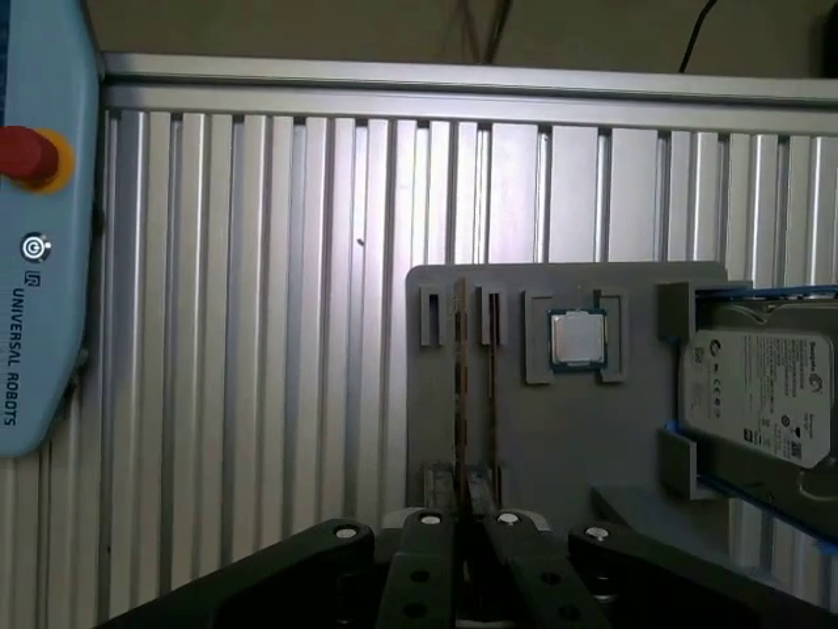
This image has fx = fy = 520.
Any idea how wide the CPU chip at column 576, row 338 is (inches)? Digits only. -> 1.3
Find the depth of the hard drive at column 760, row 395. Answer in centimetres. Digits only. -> 24.8
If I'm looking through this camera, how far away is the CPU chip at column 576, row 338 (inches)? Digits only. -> 12.4
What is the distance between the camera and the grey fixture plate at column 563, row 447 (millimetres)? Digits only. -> 327
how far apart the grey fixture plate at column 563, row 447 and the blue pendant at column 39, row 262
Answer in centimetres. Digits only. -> 33.1
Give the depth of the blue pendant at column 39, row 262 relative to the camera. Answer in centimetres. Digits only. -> 29.4
